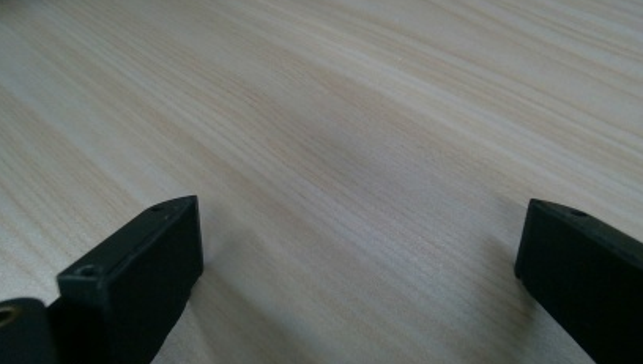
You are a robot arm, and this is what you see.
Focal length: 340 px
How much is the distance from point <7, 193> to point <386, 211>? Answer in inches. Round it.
Somewhere around 5in.
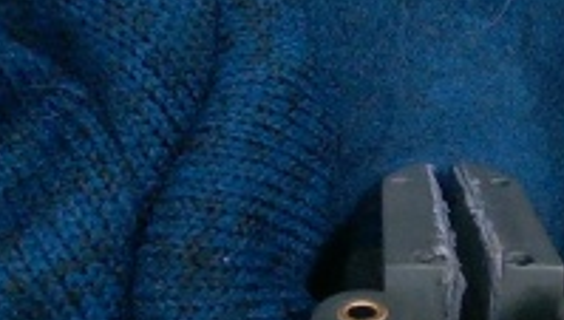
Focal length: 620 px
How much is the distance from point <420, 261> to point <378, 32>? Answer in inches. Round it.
Somewhere around 2in.
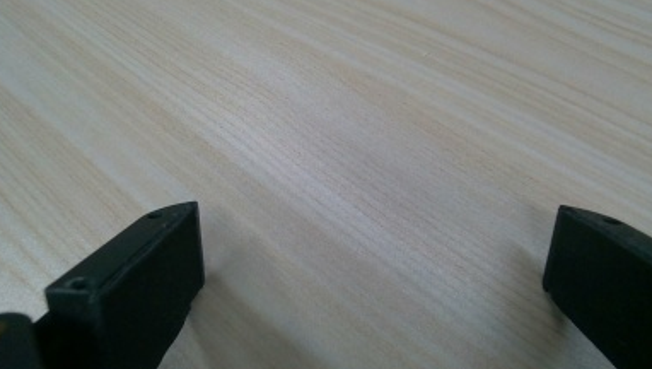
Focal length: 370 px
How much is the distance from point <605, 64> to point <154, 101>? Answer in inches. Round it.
Somewhere around 6in.
